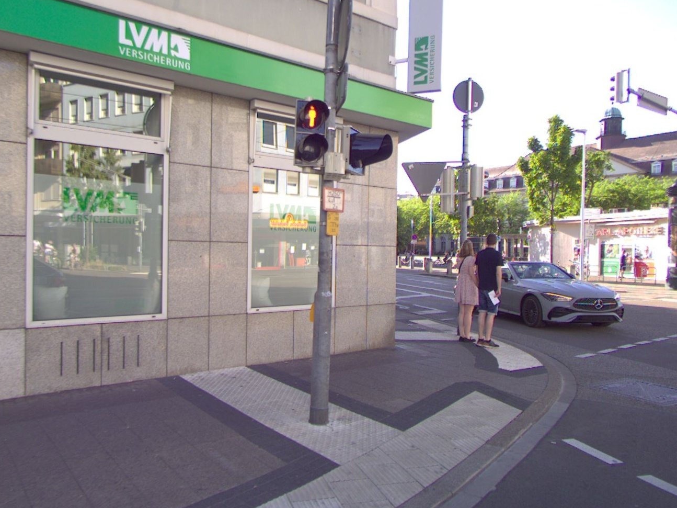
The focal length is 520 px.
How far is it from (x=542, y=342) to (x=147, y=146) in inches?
288

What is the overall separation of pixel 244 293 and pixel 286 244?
34.7 inches

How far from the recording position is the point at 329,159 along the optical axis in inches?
176

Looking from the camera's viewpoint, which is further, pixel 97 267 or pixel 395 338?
pixel 395 338

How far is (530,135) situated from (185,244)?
86.2 feet

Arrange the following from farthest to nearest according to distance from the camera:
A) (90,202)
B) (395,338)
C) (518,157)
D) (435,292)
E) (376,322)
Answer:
(518,157) > (435,292) > (395,338) > (376,322) > (90,202)

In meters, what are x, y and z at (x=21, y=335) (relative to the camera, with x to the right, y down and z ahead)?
(-3.07, 0.76, 4.72)

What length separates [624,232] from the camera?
35.8m

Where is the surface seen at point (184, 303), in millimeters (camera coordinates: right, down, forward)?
(-1794, 559, 5888)

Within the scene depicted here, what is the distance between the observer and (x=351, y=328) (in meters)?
7.64

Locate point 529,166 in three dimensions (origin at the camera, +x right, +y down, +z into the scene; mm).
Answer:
(10139, -4542, 29269)

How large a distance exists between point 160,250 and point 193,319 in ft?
2.86

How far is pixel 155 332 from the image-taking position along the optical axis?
563 centimetres

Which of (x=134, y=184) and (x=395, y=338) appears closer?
(x=134, y=184)

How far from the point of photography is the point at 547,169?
27851 mm

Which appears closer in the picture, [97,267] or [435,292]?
[97,267]

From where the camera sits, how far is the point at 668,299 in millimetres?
18477

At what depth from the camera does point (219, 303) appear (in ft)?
20.3

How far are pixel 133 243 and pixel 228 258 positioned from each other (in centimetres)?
120

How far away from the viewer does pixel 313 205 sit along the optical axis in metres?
7.27

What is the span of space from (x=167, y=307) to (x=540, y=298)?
8.55 meters

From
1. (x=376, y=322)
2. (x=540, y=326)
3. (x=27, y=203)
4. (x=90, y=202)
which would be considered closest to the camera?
(x=27, y=203)

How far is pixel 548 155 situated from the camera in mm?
27308
